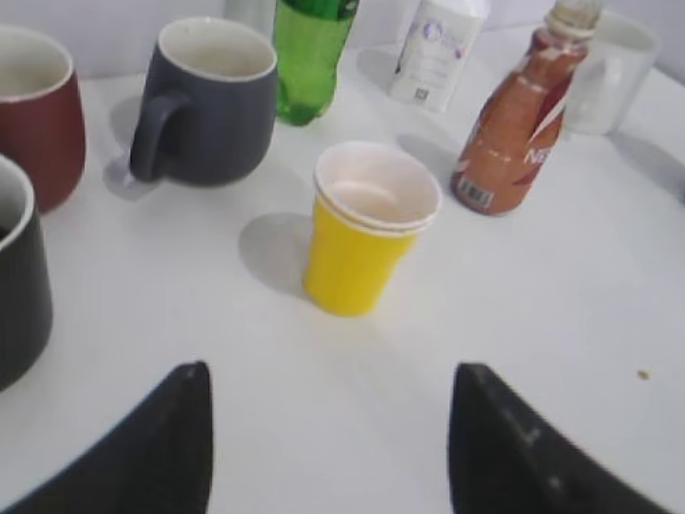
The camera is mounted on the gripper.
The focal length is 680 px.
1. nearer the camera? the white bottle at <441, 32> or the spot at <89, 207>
the spot at <89, 207>
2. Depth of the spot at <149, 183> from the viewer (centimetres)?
43.9 centimetres
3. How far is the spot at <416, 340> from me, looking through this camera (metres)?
0.400 metres
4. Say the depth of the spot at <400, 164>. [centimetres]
39.7 centimetres
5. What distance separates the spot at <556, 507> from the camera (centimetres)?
7.7 centimetres
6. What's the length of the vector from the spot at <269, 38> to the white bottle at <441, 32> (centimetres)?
15.0 centimetres
